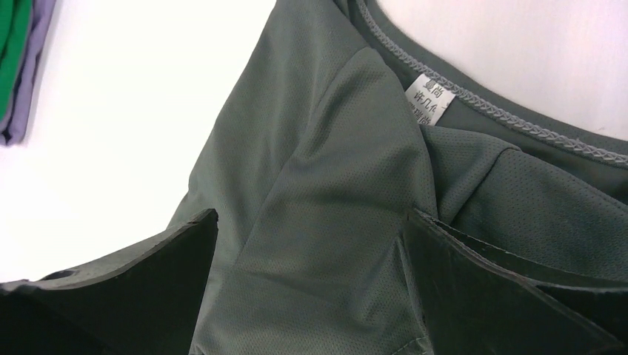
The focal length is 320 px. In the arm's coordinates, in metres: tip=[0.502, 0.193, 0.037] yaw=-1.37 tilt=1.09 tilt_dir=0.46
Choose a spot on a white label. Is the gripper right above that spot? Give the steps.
White label: at (429, 98)
Where the gripper would land: (319, 216)
Error right in the picture ~ 0.054 m
Error up in the picture ~ 0.054 m
Picture right, in the arm's axes = (cos(yaw), sin(yaw)) = (cos(-1.37), sin(-1.37)) = (0.199, -0.980)
Picture up, in the arm's axes = (-sin(yaw), cos(yaw)) = (0.980, 0.199)
Move = error right * picture right + error up * picture up = 0.054 * (0.199, -0.980) + 0.054 * (0.980, 0.199) = (0.064, -0.042) m
New position = tip + move = (0.502, 0.193) + (0.064, -0.042) = (0.566, 0.151) m
Distance to move = sqrt(0.064**2 + (-0.042)**2) = 0.077 m
Lined up (within 0.02 m)? 0.077 >= 0.02, so no
